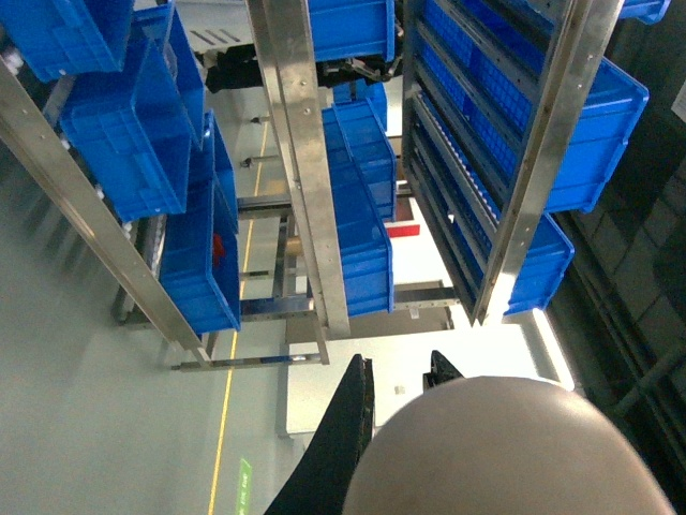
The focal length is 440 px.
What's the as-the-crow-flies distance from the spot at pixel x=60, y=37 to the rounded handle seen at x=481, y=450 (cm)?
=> 103.5 centimeters
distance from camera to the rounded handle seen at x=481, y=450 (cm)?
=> 6.4 centimeters
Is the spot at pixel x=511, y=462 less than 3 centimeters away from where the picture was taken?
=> no
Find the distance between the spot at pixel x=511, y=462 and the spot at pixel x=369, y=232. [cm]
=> 135.3 centimeters
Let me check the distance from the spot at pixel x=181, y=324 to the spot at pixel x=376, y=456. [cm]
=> 138.4 centimeters
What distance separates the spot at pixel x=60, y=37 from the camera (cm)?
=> 80.3 centimeters
